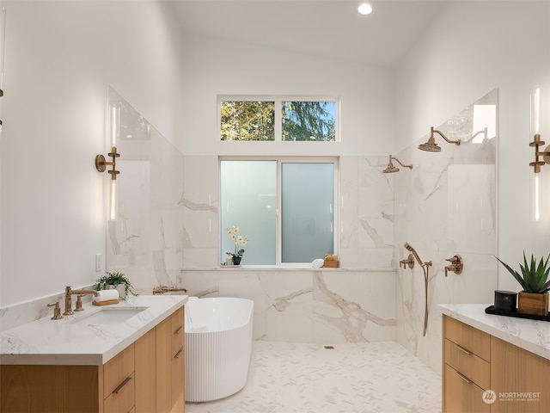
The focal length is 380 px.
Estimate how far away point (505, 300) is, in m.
1.840
